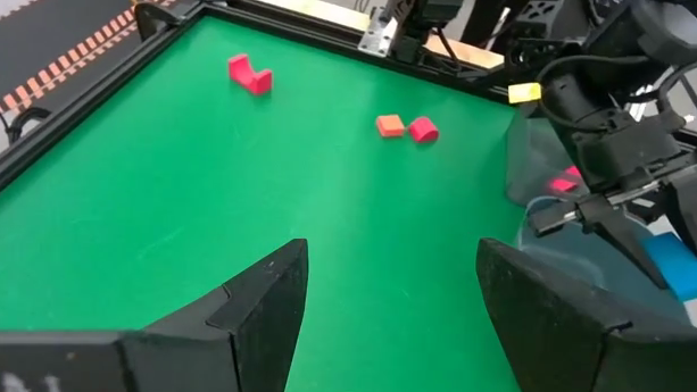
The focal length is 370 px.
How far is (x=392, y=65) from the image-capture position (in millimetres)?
641

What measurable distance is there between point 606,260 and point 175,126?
0.56 metres

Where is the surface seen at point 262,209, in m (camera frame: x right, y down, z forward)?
(-0.099, 0.016, 0.426)

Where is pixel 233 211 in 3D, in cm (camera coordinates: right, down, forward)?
(-12.9, 1.8, 41.8)

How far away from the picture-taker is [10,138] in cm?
112.0

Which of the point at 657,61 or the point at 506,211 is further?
the point at 506,211

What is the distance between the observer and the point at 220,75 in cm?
56.5

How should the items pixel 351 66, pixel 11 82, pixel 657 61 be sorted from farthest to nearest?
1. pixel 11 82
2. pixel 351 66
3. pixel 657 61

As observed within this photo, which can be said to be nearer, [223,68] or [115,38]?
[223,68]

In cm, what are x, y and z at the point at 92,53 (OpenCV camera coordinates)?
(-129.4, -71.9, 187.5)

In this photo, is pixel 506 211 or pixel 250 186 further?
pixel 506 211

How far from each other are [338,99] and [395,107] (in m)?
0.09

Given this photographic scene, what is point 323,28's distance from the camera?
67.6 cm

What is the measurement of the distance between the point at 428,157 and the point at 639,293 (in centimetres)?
29.1

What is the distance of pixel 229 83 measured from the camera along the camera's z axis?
0.56m

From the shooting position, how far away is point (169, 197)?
41.7 centimetres

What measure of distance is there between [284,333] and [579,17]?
1.374 feet

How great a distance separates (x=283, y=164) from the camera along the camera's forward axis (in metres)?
0.47

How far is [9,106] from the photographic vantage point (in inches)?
62.37

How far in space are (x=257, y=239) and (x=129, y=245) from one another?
126 mm

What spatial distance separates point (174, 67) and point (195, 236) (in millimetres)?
307

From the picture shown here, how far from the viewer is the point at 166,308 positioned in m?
0.34

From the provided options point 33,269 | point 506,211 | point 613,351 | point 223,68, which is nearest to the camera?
point 613,351
